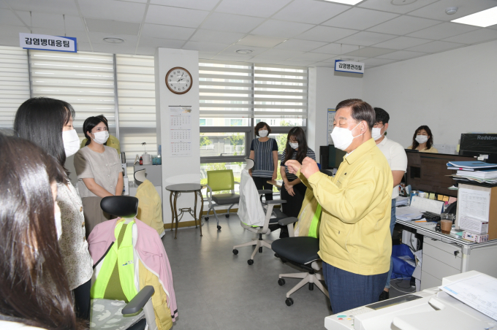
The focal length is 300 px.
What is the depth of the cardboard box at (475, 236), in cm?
216.2
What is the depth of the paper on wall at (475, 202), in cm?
218.9
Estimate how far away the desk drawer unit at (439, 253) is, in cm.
233.0
